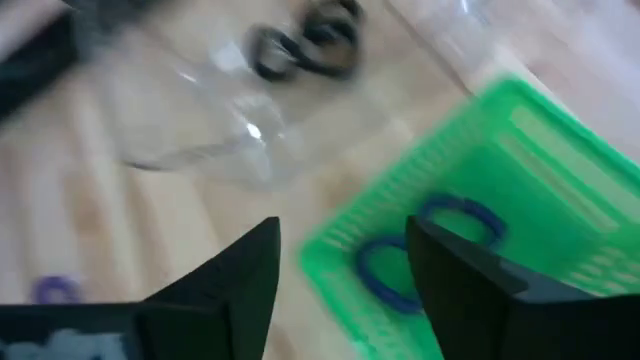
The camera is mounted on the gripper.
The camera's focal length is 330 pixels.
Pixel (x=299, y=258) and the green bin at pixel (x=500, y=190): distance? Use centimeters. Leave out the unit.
13.6

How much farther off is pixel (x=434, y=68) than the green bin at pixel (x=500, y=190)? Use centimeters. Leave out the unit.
3.7

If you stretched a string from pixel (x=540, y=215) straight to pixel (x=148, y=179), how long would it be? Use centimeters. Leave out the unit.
31.0

